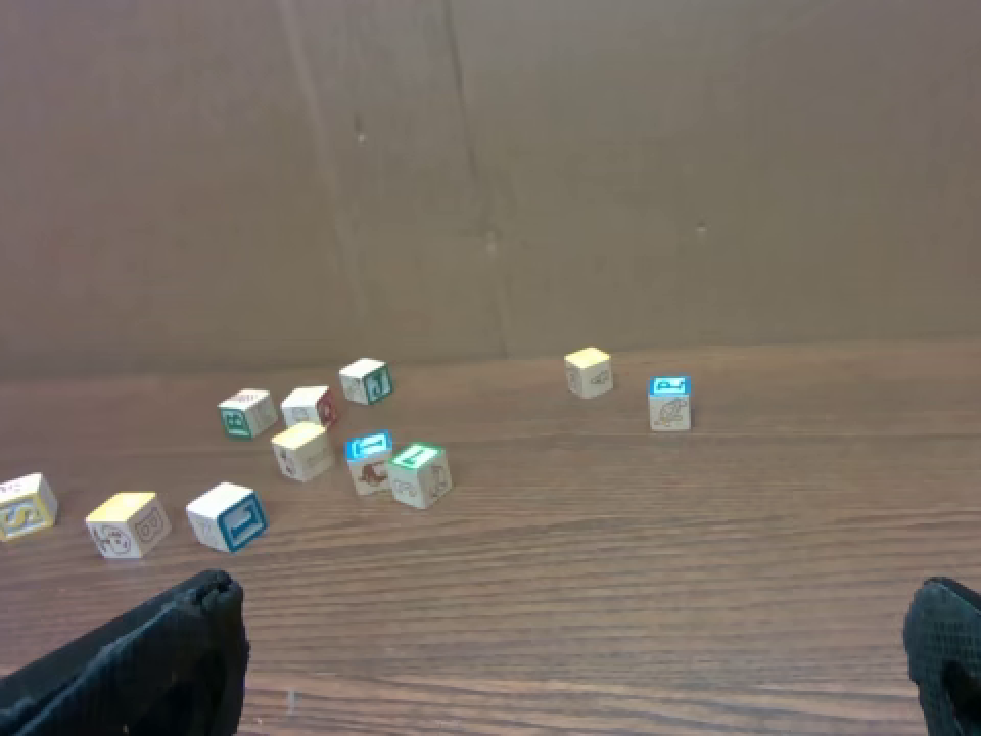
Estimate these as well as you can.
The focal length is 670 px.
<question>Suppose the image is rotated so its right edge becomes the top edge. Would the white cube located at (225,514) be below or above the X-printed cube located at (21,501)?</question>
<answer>above</answer>
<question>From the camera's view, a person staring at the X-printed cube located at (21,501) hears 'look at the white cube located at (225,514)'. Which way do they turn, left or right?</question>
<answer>right</answer>
